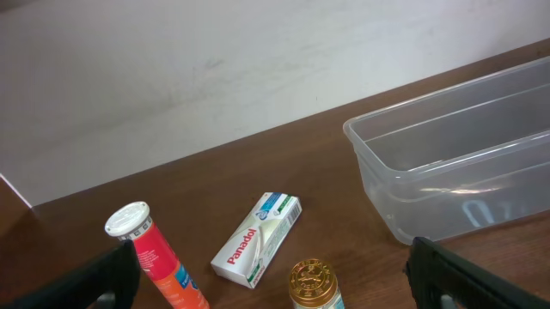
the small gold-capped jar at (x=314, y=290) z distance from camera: 21 centimeters
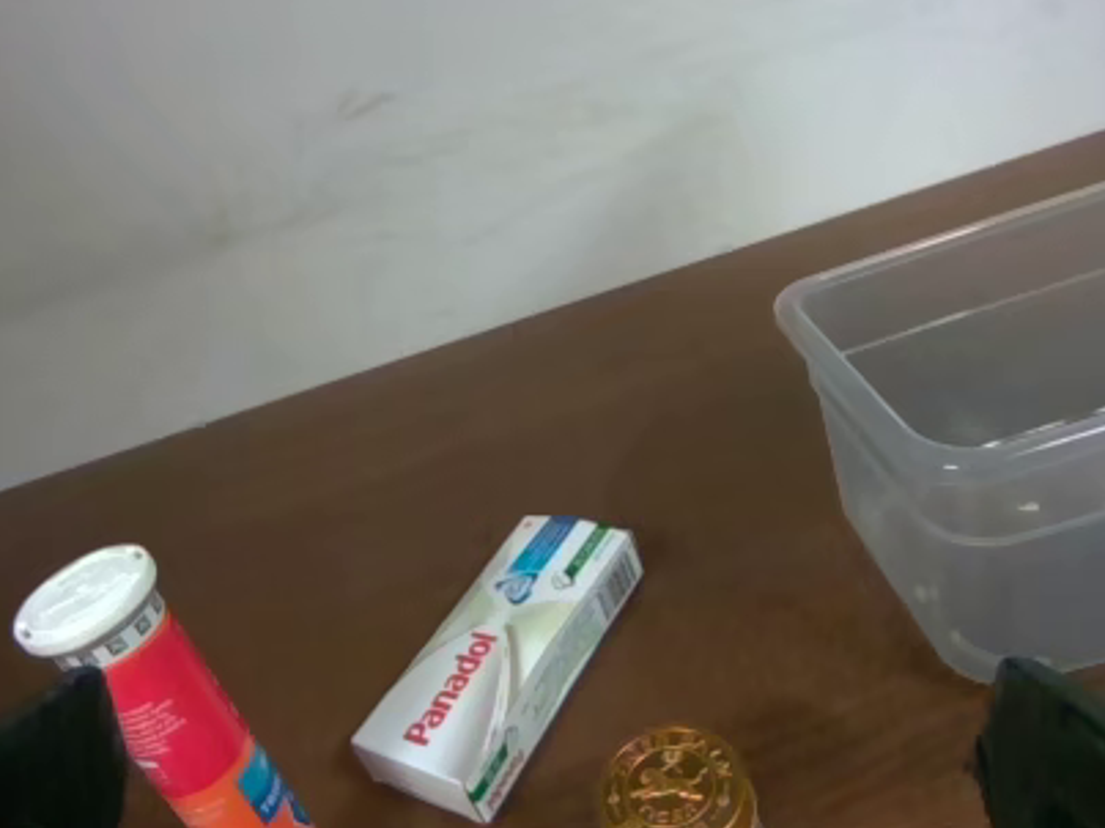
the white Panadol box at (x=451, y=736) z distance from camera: 29 centimeters
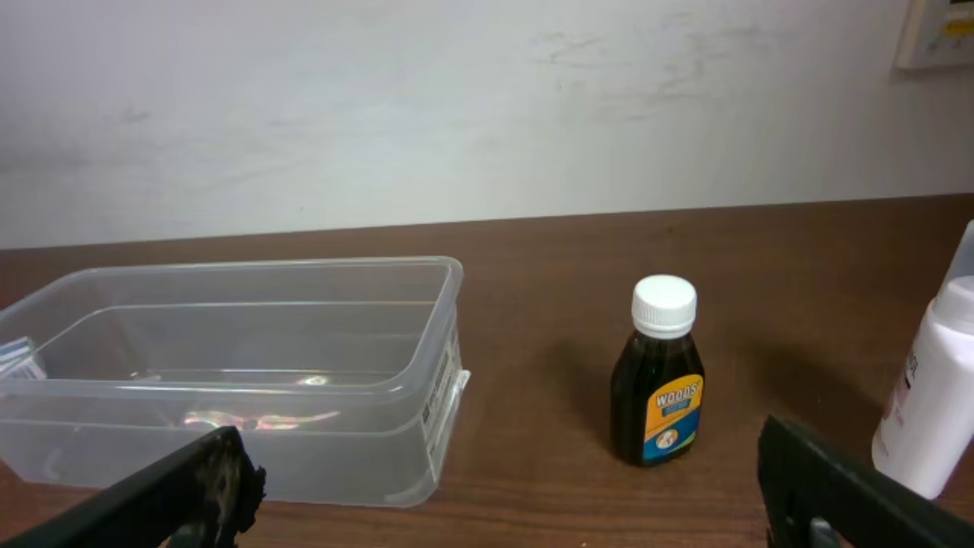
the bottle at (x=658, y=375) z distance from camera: 25 centimeters
